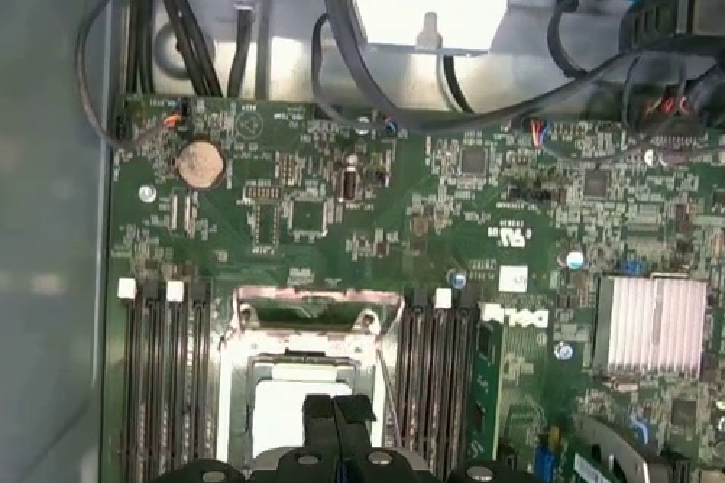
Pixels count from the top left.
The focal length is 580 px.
The real width of the round coin battery at pixel <197, 162> is roughly 2 cm.
Measured in 3D, the distance from the round coin battery at pixel <197, 162> to the cpu at pixel <281, 402> is 11 cm.
The camera is separated from the round coin battery at pixel <197, 162> by 25 cm.
